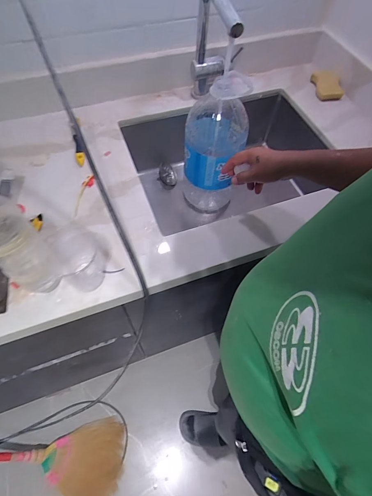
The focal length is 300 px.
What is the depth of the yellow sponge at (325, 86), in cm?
94.5
